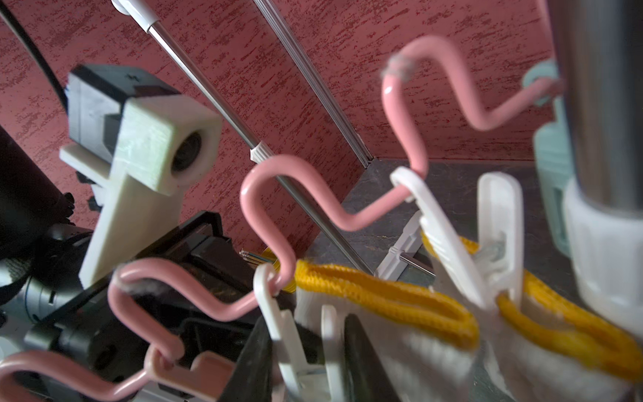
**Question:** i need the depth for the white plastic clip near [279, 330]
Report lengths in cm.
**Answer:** 8.2 cm

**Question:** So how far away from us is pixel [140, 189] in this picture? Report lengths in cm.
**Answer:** 9.9 cm

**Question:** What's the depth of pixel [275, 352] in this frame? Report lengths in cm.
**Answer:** 8.3 cm

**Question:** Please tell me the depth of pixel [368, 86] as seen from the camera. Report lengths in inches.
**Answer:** 28.4 in

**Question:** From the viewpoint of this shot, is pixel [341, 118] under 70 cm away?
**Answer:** nope

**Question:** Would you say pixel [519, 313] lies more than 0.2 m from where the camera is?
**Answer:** nope

